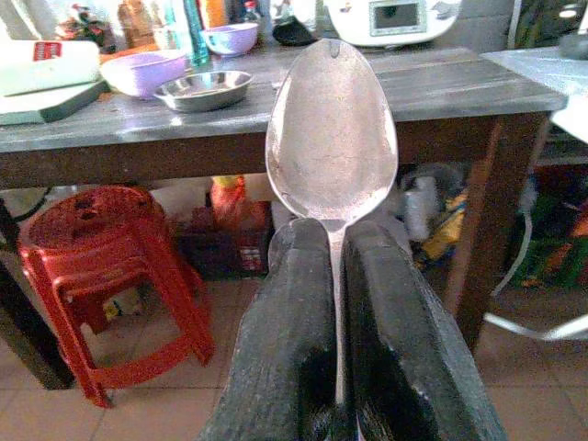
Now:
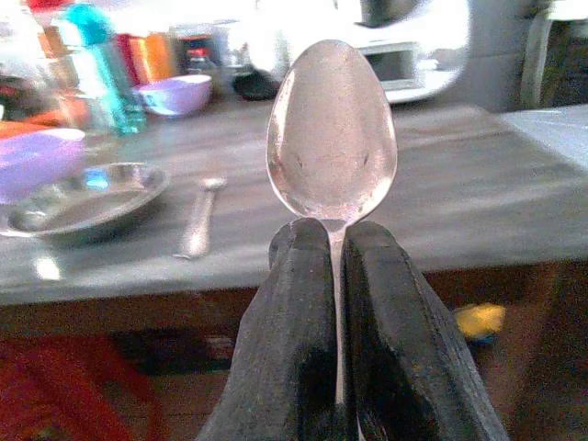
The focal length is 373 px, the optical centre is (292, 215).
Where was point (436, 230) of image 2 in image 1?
[427, 98]
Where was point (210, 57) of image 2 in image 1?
[256, 8]
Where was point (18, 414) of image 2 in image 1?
[126, 262]
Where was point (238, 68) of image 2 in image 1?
[277, 19]
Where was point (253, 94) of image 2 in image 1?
[290, 40]
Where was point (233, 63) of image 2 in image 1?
[273, 15]
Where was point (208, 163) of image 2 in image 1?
[271, 77]
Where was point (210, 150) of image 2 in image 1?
[269, 72]
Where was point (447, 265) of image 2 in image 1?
[432, 114]
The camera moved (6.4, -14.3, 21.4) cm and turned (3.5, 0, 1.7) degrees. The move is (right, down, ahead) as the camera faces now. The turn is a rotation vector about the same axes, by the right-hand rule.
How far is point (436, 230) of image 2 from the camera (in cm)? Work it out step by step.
Match in image 1: (427, 98)
Lens distortion: small
With the camera's turn undone = (427, 98) rotated by (-3.5, 0, -1.7) degrees = (422, 119)
Disparity in y = 119 - 230 = -111 px
Pixels from centre = 119 - 215 = -96 px
Depth = (focal length * move down - pixels from centre * move ahead) / disparity = (373 * (-14.3) - (-96) * 21.4) / (-111) = (-5333.9 - (-2054.4)) / (-111) = -3279.5 / (-111) = 29.5 cm
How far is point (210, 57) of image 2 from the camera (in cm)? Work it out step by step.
Match in image 1: (256, 8)
Lens distortion: small
With the camera's turn undone = (256, 8) rotated by (-3.5, 0, -1.7) degrees = (252, 38)
Disparity in x = 252 - 210 = 42 px
Pixels from centre = 252 - 292 = -40 px
Depth = (focal length * move right - pixels from centre * move ahead) / disparity = (373 * 6.4 - (-40) * 21.4) / 42 = (2387.2 - (-856)) / 42 = 3243.2 / 42 = 77.2 cm
